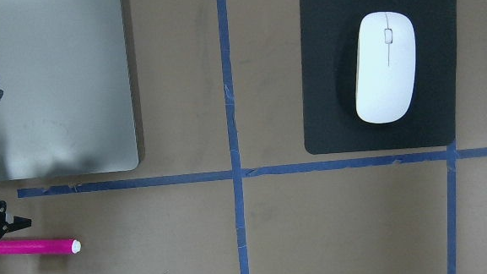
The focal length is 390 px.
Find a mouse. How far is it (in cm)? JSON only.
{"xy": [386, 39], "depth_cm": 39.4}
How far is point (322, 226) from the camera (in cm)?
44.7
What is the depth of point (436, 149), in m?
0.433
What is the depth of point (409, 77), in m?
0.400
